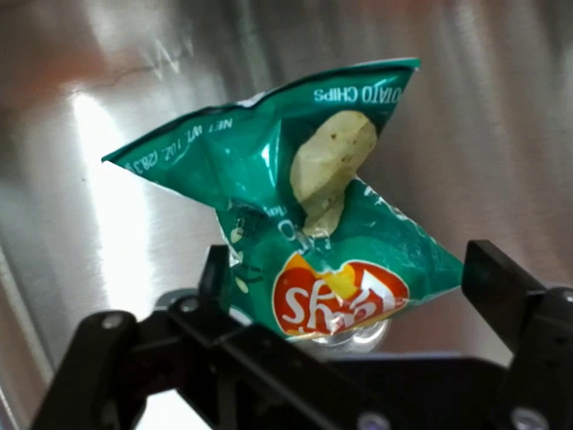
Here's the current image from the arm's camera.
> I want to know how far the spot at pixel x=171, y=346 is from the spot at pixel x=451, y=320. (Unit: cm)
17.4 centimeters
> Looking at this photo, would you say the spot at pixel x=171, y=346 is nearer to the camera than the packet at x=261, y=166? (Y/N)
Y
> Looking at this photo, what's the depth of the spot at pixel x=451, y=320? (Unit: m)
0.234 meters
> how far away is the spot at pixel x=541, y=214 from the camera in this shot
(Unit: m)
0.216 meters
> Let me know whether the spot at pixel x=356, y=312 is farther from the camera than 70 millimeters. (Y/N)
Y
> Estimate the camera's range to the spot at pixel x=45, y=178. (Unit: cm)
21.5 centimeters
